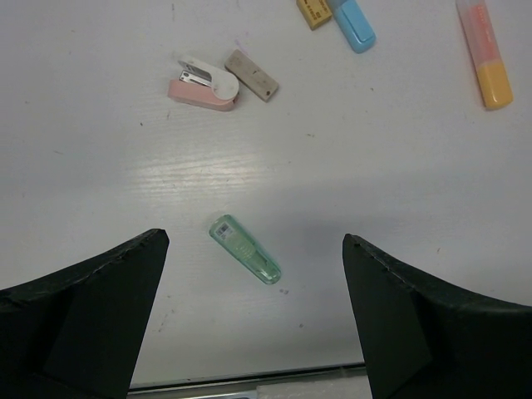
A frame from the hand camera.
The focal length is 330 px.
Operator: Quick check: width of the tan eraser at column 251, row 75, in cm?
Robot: 2.2cm.
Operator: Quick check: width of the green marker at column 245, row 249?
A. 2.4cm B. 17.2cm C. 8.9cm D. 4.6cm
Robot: A
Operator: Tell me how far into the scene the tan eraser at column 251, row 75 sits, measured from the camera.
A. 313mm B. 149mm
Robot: A
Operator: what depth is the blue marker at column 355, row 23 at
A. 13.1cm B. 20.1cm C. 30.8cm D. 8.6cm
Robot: C
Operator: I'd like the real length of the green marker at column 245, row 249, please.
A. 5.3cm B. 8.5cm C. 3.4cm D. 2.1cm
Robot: B
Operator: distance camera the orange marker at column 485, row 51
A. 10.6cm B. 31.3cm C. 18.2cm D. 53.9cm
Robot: B
